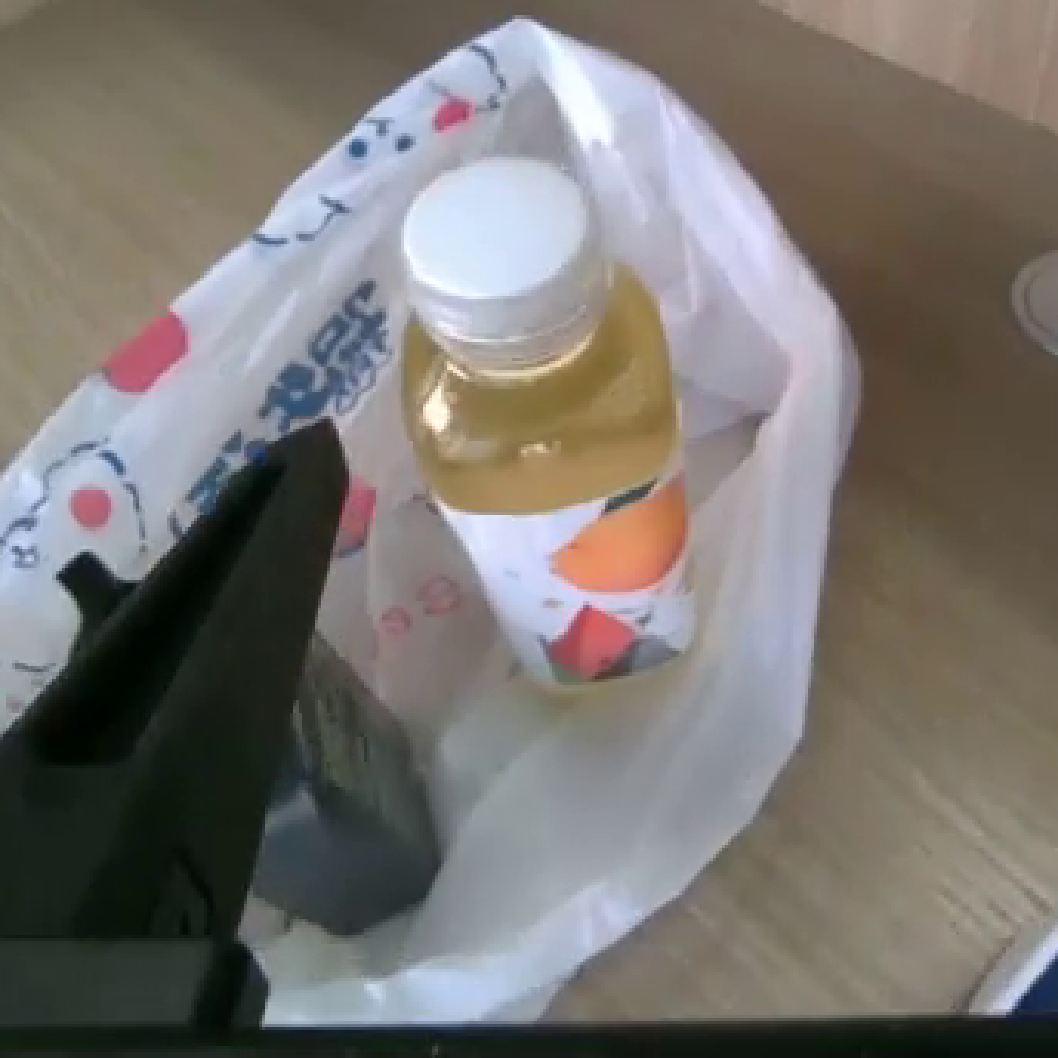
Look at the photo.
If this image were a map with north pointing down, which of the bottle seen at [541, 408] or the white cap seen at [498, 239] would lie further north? The bottle.
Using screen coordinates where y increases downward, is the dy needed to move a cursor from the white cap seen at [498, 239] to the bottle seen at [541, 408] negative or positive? Positive.
